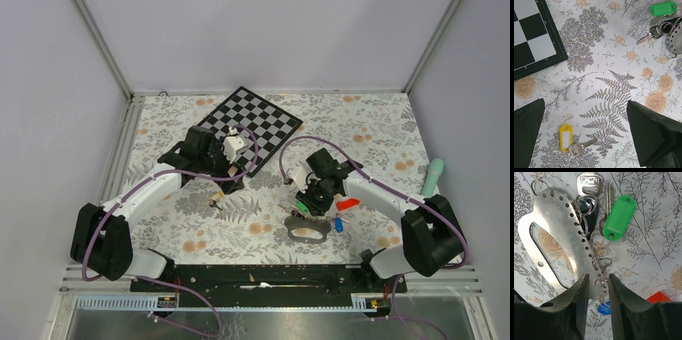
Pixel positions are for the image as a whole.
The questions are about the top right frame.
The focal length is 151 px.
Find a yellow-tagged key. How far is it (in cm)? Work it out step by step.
Position in the image: (566, 137)
Edge pixels: (565, 124), (567, 152)
Apparent size = sqrt((567 - 565)^2 + (152 - 124)^2) = 28 px
Actual size ≈ 4.8 cm
Depth = focal length * actual size / apparent size = 151 * 4.8 / 28 = 25.9 cm
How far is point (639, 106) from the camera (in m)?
0.121
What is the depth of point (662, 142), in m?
0.081
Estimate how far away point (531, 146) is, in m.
0.120
